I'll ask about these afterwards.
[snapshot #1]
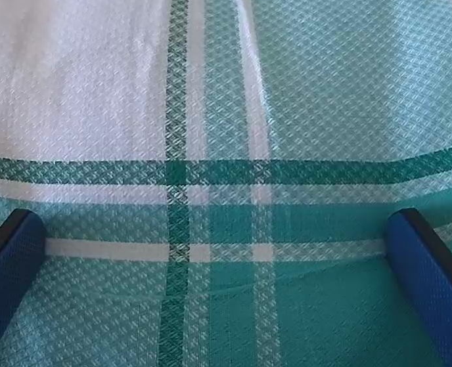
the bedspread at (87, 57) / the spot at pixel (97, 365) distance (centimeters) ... 8.5
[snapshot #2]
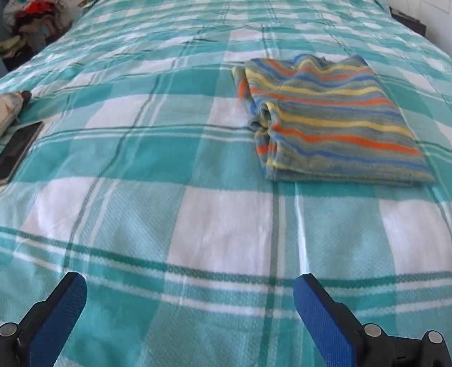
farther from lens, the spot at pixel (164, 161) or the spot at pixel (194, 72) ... spot at pixel (194, 72)
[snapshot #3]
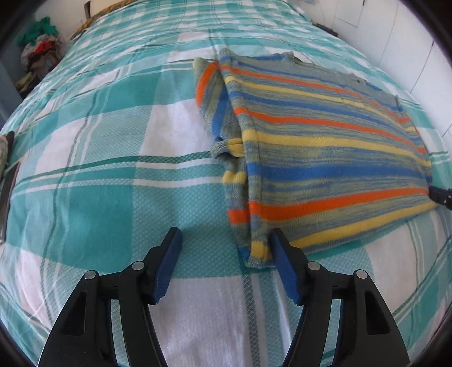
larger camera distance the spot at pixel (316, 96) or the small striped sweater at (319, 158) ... spot at pixel (316, 96)
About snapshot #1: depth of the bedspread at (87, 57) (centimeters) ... 11.2
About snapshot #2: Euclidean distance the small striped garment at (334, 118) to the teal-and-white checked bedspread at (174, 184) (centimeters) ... 17.9
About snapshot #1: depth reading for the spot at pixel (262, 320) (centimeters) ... 8.8
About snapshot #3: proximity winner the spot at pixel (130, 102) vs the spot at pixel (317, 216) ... spot at pixel (317, 216)
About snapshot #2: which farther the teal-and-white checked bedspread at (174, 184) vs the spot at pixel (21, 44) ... spot at pixel (21, 44)
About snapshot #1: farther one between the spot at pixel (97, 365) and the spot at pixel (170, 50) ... spot at pixel (170, 50)
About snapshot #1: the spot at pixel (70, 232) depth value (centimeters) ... 9.4
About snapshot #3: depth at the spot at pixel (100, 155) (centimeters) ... 13.2
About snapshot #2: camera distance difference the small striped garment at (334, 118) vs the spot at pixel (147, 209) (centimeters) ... 4.2
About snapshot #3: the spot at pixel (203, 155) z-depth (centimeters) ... 13.3
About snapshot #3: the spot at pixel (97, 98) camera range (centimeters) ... 16.8
